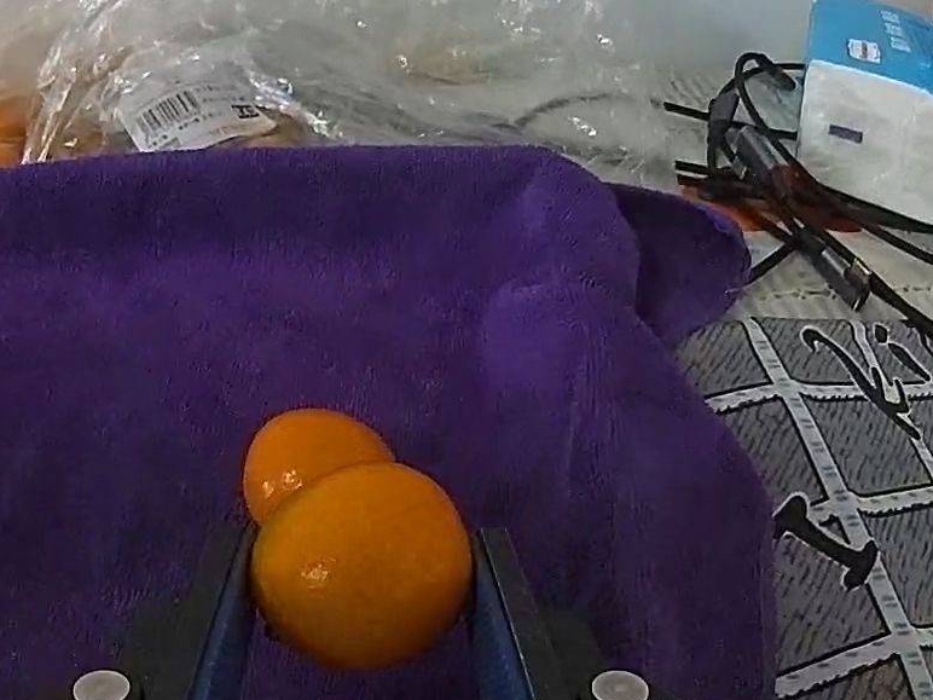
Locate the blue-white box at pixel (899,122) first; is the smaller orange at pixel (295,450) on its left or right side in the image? left
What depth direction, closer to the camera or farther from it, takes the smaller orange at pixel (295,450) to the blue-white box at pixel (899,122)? farther
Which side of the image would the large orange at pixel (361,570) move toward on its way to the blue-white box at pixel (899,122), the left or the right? right
